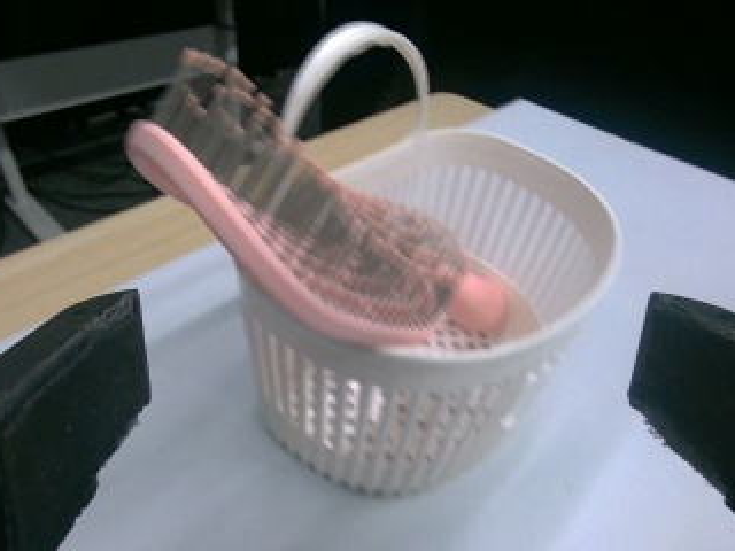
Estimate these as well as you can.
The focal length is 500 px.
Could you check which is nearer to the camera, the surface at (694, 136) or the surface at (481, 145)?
The surface at (481, 145)
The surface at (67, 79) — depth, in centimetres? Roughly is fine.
138 centimeters
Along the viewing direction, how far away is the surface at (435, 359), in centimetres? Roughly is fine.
14 centimeters
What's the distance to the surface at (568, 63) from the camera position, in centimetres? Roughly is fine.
126 centimeters
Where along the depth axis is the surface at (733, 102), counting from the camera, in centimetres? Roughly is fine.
104 centimeters
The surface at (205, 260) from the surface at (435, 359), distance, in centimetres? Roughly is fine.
21 centimeters
